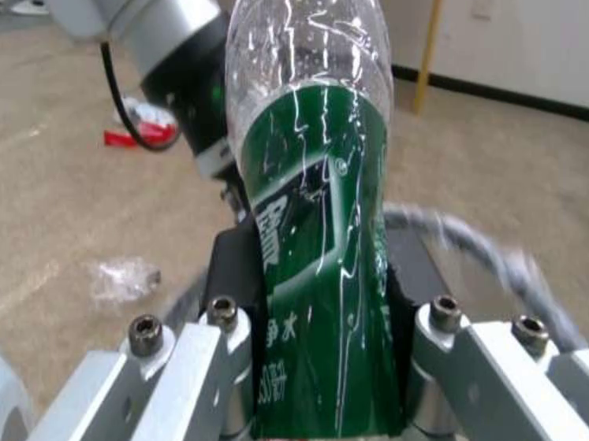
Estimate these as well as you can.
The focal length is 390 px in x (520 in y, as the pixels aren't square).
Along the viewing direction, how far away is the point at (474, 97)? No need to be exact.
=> 203 centimeters from the camera.
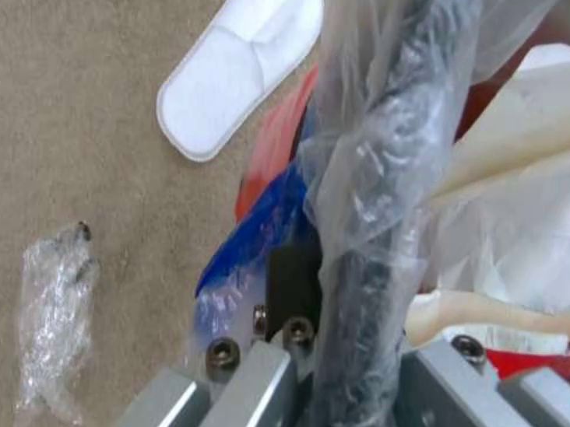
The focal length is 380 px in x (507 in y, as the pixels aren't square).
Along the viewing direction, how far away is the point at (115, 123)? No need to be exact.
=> 41 centimeters from the camera.
